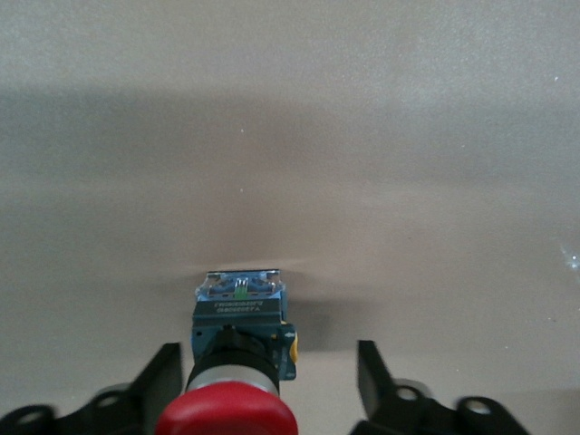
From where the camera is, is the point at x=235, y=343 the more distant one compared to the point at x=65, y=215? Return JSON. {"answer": false}
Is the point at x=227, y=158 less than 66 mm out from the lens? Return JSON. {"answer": false}
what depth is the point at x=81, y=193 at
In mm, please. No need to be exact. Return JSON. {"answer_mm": 141}
